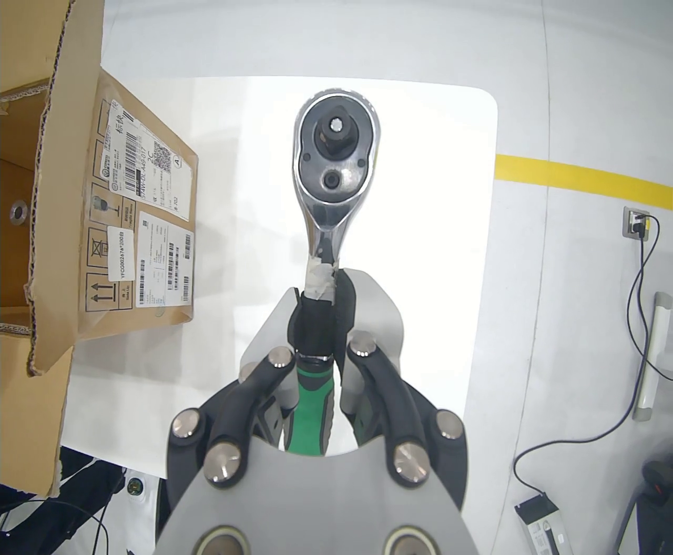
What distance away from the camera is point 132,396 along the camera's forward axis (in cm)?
35.6

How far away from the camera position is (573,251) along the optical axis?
35.46 inches

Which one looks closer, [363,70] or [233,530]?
[233,530]

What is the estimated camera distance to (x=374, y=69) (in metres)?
0.995

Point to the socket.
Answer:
(18, 212)

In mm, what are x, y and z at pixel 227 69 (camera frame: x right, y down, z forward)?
(-444, -909, 1032)

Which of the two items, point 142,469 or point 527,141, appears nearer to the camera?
point 142,469

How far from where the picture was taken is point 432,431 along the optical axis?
0.068 m

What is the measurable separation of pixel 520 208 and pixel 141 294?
1168 mm

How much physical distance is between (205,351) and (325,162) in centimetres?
33.6

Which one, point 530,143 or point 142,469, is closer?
point 142,469

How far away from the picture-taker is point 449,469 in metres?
0.061

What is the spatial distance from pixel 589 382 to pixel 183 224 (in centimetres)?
135.0

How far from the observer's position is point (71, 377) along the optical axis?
0.366 meters

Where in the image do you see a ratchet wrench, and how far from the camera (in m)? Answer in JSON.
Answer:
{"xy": [336, 157], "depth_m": 0.098}

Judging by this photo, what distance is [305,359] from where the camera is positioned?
11.8cm

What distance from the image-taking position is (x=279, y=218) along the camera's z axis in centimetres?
34.2

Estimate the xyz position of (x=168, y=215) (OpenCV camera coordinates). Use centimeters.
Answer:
(-19.4, -7.6, 29.7)

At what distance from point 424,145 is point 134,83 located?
45.2 cm
